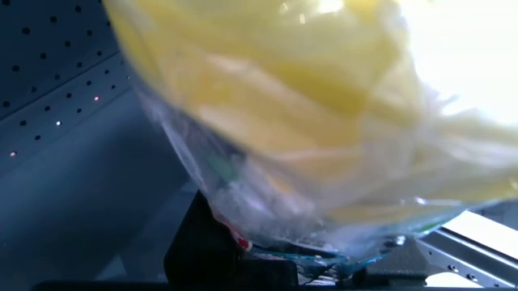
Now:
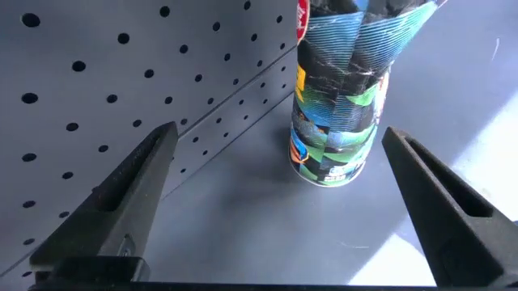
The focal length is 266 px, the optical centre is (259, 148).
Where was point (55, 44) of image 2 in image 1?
out of view
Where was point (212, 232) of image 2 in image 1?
[87, 163]
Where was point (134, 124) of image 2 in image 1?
[13, 69]
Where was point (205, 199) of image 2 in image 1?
[81, 143]
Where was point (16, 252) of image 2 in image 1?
out of view
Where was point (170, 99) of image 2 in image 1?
[44, 55]
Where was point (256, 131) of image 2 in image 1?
[123, 98]
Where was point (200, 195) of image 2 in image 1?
[76, 141]
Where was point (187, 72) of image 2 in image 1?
[57, 37]
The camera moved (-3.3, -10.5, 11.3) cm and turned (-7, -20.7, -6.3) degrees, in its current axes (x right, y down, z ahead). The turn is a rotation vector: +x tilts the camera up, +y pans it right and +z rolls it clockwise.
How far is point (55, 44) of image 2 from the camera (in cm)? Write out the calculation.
In image 1: out of view, so can't triangulate
Depth by eye ≈ 11.3 cm
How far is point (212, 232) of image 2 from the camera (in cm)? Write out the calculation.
In image 1: (87, 163)
Lens distortion: small
Without the rotation = (87, 163) rotated by (7, 20.7, 6.3) degrees = (202, 119)
Shift in y = 119 − 232 = -113 px
Pixels from centre = 119 − 148 = -29 px
Depth = (focal length × move down − pixels from centre × move ahead) / shift = (266 × (-10.5) − (-29) × 11.3) / (-113) = (-2793 − (-327.7)) / (-113) = -2465.3 / (-113) = 21.8 cm
